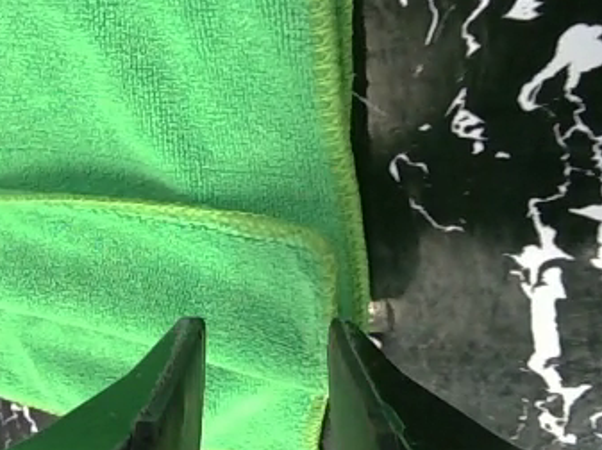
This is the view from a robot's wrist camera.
Along the gripper's pointing direction, the green towel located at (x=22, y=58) lies ahead of the fingertips by 0.074 m.
Compared with the jaws, the green towel is off to the left.
